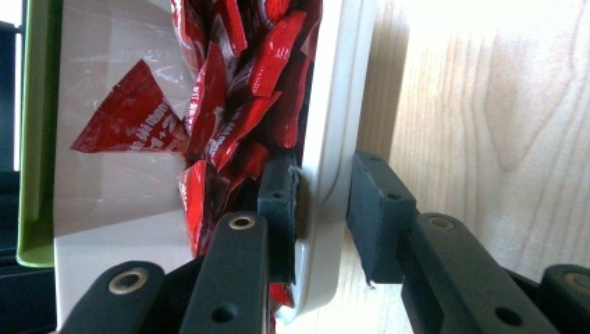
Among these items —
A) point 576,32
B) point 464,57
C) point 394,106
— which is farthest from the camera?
point 394,106

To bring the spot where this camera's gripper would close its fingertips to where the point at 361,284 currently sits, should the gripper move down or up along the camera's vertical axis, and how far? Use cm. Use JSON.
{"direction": "down", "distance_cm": 5.1}

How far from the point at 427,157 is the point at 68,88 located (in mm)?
169

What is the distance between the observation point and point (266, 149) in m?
0.108

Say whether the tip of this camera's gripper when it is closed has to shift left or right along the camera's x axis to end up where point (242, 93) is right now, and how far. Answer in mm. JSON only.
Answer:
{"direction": "left", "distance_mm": 27}

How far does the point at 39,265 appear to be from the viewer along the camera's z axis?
0.421ft

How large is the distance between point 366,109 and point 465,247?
96 mm

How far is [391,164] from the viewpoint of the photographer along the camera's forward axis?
0.137 m

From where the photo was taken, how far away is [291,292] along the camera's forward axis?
9.6 cm

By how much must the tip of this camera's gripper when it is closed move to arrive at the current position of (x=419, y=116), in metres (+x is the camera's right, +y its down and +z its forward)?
(0.042, -0.029, 0.012)

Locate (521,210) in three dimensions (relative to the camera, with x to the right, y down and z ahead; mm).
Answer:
(73, 14, 97)

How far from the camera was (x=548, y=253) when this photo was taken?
9.1 cm

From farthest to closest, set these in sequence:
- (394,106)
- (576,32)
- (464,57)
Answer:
(394,106)
(464,57)
(576,32)

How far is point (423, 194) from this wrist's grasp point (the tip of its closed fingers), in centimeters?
4.5

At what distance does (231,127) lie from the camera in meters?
0.100

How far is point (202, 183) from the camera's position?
0.097 metres

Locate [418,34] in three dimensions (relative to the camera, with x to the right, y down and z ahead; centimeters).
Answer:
(5.2, -5.6, 12.6)

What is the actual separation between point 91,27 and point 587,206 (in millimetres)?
210

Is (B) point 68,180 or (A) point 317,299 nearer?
(A) point 317,299

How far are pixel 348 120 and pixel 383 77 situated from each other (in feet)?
0.190

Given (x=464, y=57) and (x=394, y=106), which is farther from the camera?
(x=394, y=106)

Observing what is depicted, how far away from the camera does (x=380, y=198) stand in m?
0.075

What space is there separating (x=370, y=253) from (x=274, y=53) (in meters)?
0.065

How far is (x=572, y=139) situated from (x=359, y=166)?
0.061m

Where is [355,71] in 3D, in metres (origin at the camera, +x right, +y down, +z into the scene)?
(0.019, -0.030, 0.094)

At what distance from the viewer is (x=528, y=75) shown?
0.312 ft
